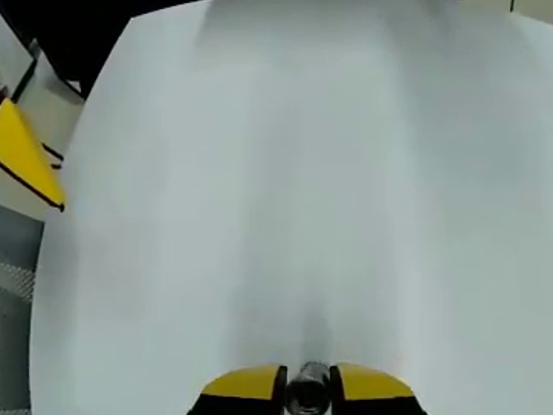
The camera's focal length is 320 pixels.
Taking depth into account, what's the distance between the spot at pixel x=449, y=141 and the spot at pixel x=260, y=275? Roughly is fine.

Roughly 16 centimeters

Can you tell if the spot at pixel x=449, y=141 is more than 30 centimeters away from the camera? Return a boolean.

False

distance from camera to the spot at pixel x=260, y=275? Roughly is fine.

Roughly 18 centimeters

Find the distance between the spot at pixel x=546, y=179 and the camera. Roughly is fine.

Roughly 18 centimeters

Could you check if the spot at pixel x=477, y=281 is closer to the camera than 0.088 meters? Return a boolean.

False

